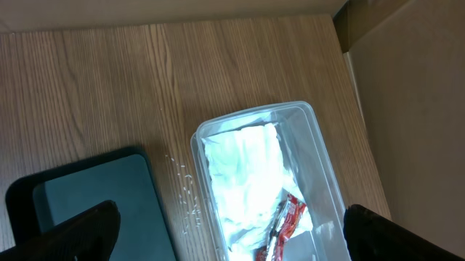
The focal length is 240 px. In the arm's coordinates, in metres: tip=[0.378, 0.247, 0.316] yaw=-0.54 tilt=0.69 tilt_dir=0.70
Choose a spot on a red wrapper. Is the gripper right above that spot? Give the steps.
Red wrapper: at (288, 225)
Where the gripper would land: (182, 185)
Offset right in the image ≈ 0.164 m
Offset up in the image ≈ -0.060 m
Image right, in the arm's axes = (cos(yaw), sin(yaw)) = (cos(-0.54), sin(-0.54)) = (0.858, -0.514)
Image up, in the arm's axes = (-sin(yaw), cos(yaw)) = (0.514, 0.858)
Move = offset right · image right + offset up · image up = 0.164 · (0.858, -0.514) + (-0.060) · (0.514, 0.858) = (0.110, -0.136) m
Target = tip + move = (0.378, 0.247) + (0.110, -0.136) = (0.488, 0.111) m
Length of the move = √(0.110² + (-0.136)²) = 0.175 m
Lined up (within 0.02 m)? 0.175 ≥ 0.02, so no
